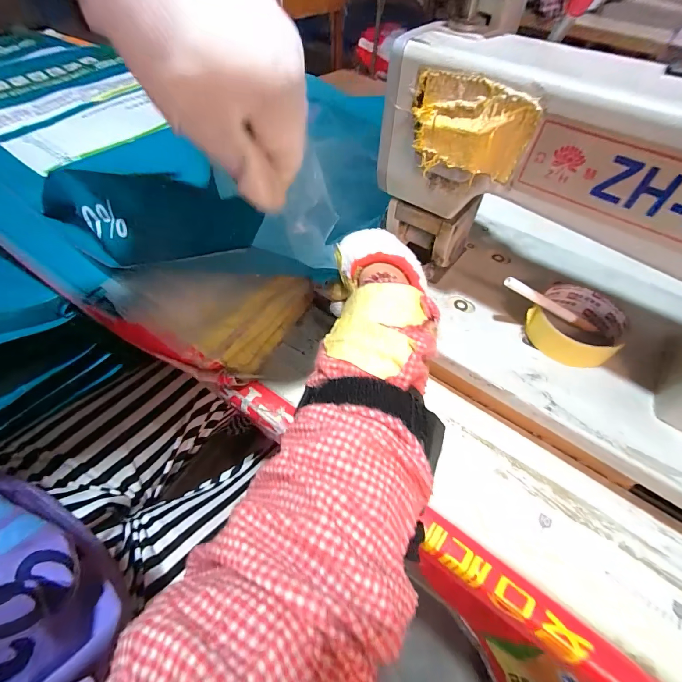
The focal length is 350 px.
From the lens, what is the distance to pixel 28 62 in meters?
0.766

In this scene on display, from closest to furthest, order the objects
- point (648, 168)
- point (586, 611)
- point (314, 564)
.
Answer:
1. point (314, 564)
2. point (648, 168)
3. point (586, 611)

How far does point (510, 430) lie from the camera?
34.4 centimetres

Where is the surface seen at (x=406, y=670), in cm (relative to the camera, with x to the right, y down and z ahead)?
(16.7, 83.3, 88.8)

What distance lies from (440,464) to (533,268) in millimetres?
257

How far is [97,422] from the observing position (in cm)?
41.6

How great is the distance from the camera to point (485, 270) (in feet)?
1.336

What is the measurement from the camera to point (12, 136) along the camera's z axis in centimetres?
58.7

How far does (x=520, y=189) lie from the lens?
25.9cm

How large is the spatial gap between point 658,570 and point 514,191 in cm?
31.9

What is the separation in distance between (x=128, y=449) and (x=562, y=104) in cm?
52.2

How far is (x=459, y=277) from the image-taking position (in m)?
0.400

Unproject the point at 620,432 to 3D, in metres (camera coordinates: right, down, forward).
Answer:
(0.231, 0.075, 0.290)

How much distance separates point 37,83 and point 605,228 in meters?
1.045

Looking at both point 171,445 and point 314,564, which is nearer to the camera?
point 314,564

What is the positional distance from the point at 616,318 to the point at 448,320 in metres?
0.156

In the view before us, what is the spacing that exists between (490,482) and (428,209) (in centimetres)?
25.4

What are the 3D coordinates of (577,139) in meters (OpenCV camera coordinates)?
(0.148, -0.127, 0.220)

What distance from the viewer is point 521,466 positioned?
323 mm

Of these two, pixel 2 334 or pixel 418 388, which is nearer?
pixel 418 388

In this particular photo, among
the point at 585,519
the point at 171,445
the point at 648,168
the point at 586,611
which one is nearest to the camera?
the point at 648,168

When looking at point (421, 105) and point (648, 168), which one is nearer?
point (648, 168)

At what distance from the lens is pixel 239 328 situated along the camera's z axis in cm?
38.2
